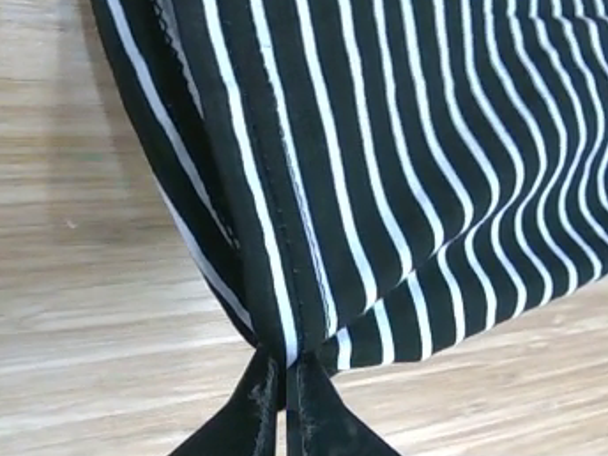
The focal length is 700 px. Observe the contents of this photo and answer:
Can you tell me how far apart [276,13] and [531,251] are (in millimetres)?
112

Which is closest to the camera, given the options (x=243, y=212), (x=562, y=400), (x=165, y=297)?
(x=243, y=212)

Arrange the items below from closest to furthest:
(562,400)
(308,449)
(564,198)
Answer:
(308,449) < (564,198) < (562,400)

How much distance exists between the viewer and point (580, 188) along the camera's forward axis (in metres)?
0.236

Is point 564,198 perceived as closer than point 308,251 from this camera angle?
No

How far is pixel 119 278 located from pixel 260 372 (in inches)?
2.70

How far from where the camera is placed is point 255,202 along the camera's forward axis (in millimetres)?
166

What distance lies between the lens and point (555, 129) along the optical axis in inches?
8.71

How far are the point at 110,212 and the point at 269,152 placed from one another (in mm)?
43

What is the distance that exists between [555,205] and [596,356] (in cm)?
8.9

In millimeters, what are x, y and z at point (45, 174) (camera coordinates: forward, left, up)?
(165, 61, 13)

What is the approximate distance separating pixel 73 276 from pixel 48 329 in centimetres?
1.5

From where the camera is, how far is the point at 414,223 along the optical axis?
196mm

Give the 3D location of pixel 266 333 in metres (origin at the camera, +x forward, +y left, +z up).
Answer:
(0.149, 0.008, -0.023)

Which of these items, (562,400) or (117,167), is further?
(562,400)

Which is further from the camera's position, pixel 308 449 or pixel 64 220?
pixel 64 220

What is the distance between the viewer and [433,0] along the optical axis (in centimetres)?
19.6

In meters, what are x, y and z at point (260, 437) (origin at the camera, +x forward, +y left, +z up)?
(0.093, 0.006, -0.029)

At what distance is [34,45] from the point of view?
0.157 metres

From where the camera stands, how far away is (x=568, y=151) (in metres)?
0.226

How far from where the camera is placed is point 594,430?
30.0 centimetres

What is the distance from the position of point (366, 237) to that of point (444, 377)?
8.4cm

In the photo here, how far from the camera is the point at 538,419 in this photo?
27.9 centimetres
